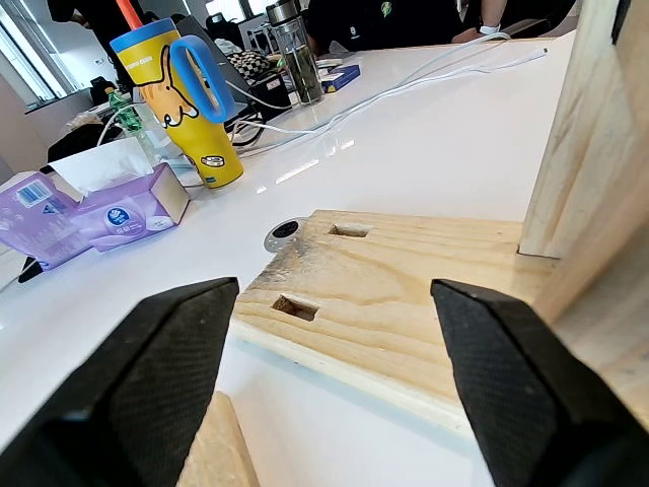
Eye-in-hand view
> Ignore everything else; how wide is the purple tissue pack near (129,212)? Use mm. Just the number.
72
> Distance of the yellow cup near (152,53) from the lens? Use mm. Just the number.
369
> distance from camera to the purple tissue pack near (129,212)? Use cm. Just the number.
40
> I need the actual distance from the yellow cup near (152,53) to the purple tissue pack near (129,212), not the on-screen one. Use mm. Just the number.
195
